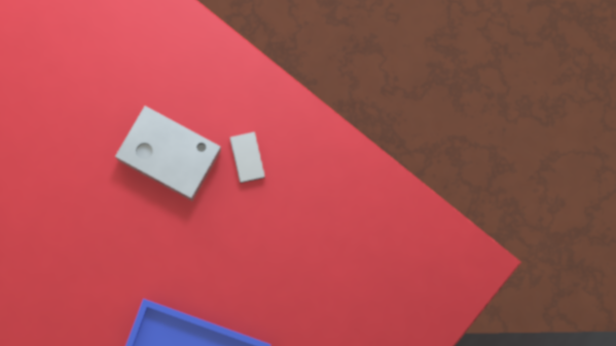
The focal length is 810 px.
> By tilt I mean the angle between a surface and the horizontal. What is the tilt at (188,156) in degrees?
0
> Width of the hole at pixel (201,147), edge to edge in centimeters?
1.1
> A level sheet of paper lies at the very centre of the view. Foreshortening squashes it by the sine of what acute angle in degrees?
78
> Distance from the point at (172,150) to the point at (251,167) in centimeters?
9.0
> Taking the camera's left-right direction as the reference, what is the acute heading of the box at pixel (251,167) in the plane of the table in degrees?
77
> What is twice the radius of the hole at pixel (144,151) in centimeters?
1.9
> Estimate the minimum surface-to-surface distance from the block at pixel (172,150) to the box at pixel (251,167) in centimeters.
1.3
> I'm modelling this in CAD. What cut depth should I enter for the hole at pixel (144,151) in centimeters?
0.5
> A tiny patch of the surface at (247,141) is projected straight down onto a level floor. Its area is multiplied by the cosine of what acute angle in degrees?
0
